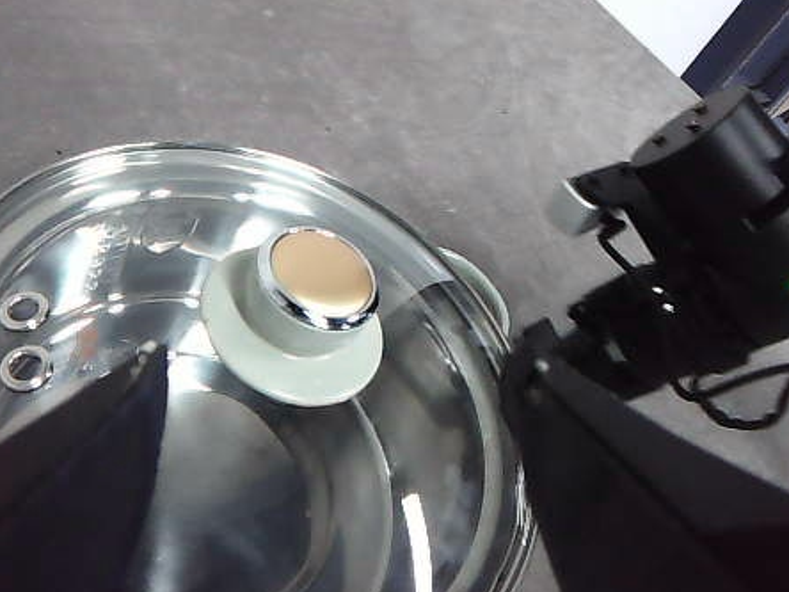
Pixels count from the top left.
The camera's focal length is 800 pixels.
[request] fingers -> the lid located at (366, 507): lateral, vertical, depth? (Unit: inches) Reply in plain English.
[reply] To land the fingertips on the lid located at (366, 507), translate the gripper 0.5 inches right, 8.1 inches down and 8.0 inches forward.
